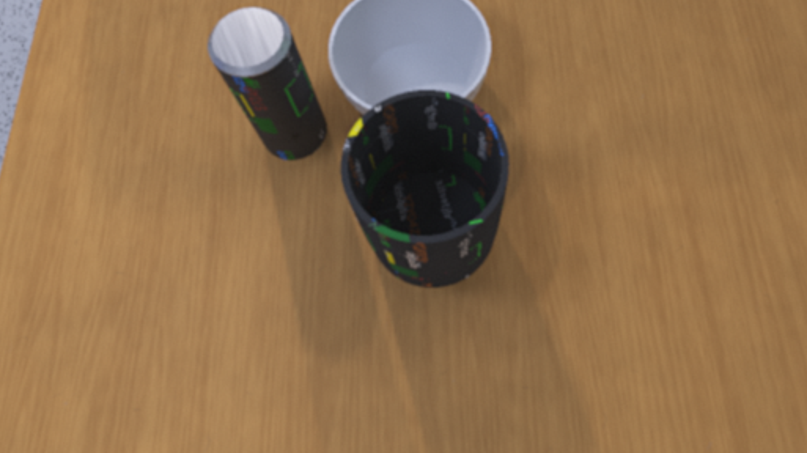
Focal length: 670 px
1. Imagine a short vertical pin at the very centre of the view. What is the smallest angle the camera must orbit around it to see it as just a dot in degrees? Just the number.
20
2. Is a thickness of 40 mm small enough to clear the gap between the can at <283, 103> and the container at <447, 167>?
Yes.
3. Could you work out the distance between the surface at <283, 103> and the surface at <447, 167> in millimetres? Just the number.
134
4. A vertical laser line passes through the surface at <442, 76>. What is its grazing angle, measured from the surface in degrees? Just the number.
90
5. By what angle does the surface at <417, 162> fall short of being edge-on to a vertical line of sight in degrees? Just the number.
3
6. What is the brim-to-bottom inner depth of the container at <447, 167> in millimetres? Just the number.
114
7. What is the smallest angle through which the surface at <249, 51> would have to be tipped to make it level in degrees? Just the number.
0
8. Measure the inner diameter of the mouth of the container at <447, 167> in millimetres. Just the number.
94
